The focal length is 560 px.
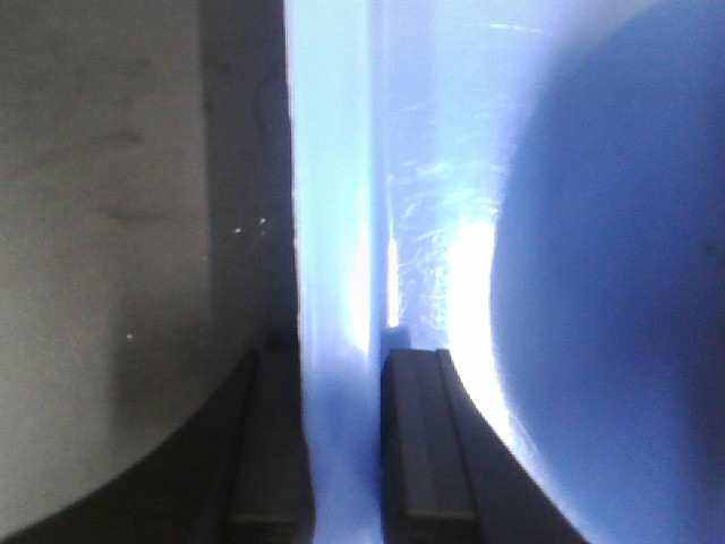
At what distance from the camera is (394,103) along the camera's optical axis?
0.127 metres

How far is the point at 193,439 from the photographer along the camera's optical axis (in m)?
0.078

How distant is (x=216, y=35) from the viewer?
4.49 inches

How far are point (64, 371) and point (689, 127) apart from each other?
6.00 inches

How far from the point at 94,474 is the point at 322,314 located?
0.067 metres

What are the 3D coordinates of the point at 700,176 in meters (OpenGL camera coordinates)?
(0.085, 0.017, -0.137)

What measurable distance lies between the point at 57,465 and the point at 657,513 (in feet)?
0.457

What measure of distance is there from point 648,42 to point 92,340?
141 millimetres

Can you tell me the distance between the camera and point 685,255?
0.138 metres

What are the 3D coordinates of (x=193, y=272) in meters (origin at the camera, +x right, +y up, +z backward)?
(-0.033, -0.005, -0.118)

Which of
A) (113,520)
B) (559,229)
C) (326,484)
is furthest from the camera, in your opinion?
(559,229)

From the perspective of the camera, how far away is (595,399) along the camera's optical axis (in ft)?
0.452

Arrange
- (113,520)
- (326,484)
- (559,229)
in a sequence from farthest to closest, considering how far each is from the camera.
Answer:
(559,229) → (326,484) → (113,520)

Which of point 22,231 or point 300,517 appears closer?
point 300,517

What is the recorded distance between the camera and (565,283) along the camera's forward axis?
0.443 feet

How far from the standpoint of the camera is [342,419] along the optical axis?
0.304 feet

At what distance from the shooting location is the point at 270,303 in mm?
121

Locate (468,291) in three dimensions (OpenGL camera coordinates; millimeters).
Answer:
(28, -10, -132)

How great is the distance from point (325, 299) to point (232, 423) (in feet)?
0.082

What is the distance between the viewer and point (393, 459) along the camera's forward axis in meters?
0.084

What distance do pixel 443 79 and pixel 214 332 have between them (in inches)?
2.98

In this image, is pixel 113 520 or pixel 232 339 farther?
pixel 232 339

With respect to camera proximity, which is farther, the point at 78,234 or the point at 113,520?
the point at 78,234
